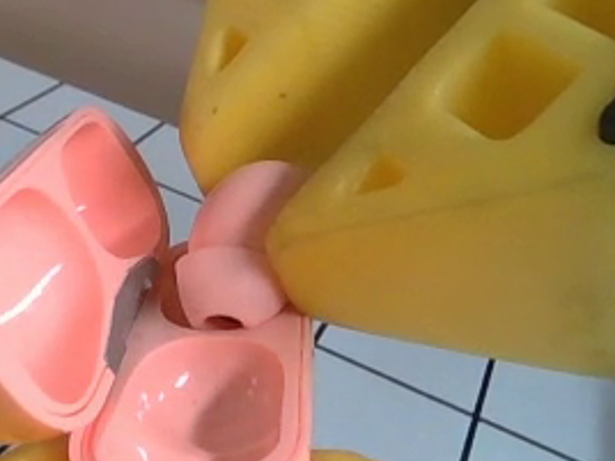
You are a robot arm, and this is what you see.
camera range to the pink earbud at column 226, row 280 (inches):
3.8
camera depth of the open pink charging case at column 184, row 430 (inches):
3.3
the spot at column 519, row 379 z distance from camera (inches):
23.0
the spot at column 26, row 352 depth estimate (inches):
3.1
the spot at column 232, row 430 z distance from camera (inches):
3.4
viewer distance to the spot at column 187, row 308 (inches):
3.9
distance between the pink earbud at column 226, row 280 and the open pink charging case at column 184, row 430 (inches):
0.7
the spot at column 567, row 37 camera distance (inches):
3.4
